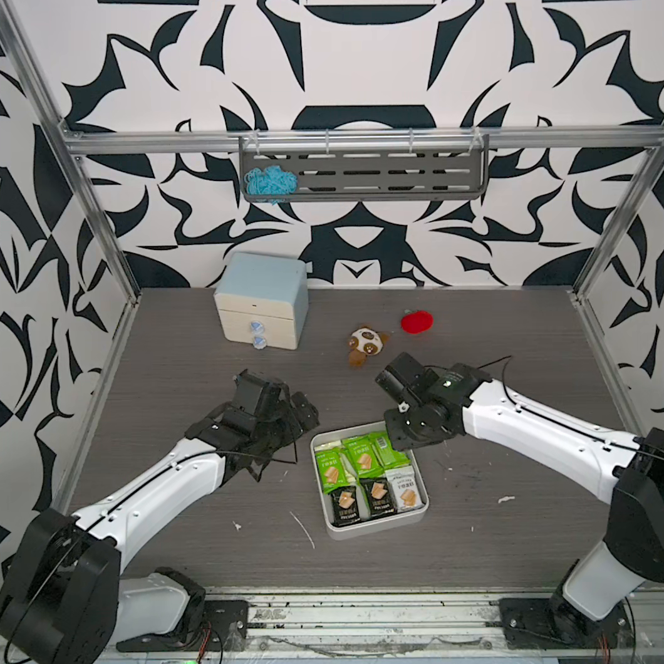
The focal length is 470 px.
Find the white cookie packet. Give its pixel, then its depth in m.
(402, 482), 0.872 m
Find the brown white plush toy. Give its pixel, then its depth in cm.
(364, 341), 108.1 cm
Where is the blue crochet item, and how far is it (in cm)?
(275, 184), 92.0 cm
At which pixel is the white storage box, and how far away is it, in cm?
(334, 530), 80.5 cm
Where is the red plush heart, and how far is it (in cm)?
(415, 322), 114.1 cm
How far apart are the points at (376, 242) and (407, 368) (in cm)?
56.4
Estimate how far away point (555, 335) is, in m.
1.155
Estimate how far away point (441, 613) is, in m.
0.767
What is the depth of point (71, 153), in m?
0.949
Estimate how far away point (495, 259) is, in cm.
119.6
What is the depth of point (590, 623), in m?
0.636
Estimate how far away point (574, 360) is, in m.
1.099
